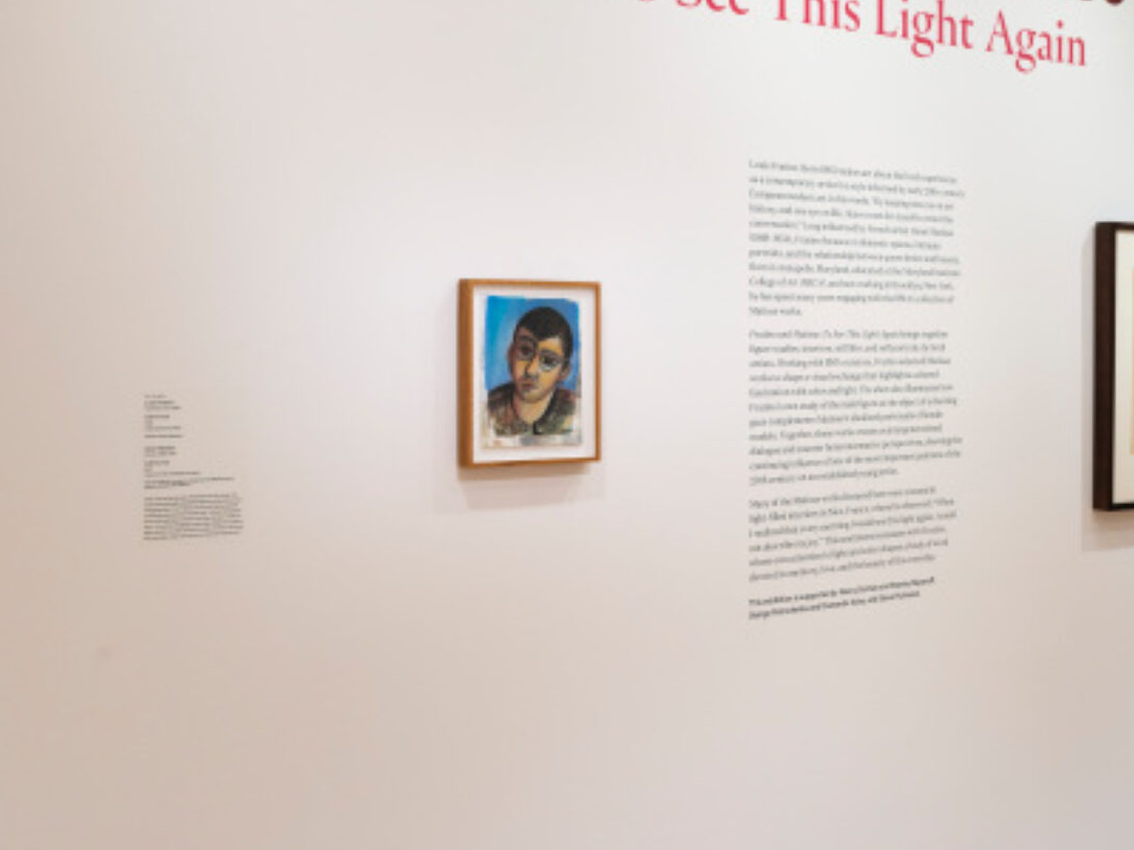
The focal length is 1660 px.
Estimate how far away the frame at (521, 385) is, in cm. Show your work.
Endpoints: (529, 280), (529, 464)
True span: about 36.2 cm
Span in pixels = 464 - 280 = 184 px
Depth = focal length * true span / span in pixels = 1660 * 36.2 / 184 = 326.6 cm
